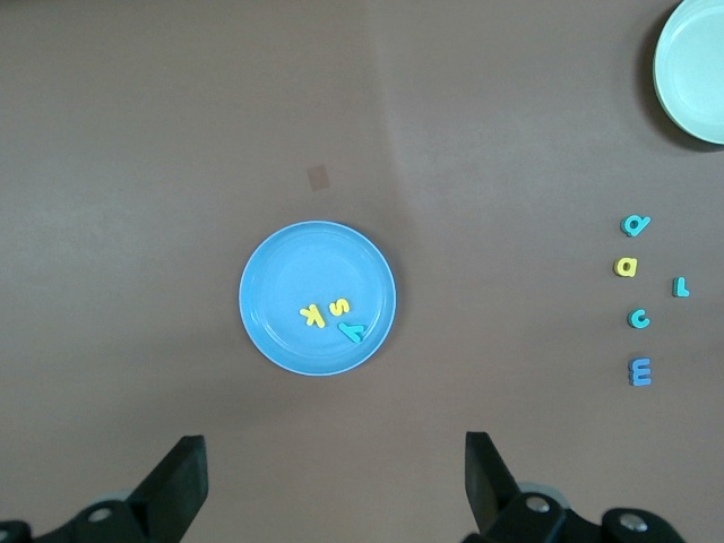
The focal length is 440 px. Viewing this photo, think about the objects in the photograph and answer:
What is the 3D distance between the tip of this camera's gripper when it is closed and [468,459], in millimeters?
49

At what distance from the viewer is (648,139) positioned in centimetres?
56.0

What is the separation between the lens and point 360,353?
1.861ft

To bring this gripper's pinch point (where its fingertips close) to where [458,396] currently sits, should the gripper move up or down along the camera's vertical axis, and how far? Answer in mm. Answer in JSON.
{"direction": "down", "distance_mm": 99}

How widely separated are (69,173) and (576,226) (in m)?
0.660

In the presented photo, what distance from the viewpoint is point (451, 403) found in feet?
1.936

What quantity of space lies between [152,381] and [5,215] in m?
0.286

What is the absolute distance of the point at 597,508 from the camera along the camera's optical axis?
60.6cm

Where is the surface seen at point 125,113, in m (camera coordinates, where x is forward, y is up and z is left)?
(0.552, 0.207, 0.306)

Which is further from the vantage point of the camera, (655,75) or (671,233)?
(671,233)

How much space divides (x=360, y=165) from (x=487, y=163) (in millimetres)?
162

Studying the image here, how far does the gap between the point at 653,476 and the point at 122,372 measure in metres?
0.739

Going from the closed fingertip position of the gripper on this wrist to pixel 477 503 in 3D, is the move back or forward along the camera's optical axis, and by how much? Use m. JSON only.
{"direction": "back", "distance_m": 0.032}

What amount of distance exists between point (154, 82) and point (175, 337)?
0.329 metres

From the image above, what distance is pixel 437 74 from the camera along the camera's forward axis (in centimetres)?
55.0

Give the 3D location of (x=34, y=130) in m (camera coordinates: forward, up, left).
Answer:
(0.554, 0.186, 0.422)

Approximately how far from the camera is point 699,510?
60.6 centimetres

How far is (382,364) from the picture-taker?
1.918ft

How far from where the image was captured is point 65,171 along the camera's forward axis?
559mm

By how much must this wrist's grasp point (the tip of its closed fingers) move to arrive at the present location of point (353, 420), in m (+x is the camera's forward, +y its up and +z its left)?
(0.427, -0.132, 0.006)

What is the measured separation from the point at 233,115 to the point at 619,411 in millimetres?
644

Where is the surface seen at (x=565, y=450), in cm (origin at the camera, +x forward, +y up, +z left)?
(59.7, -23.9, -27.4)

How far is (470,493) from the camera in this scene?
0.141 meters
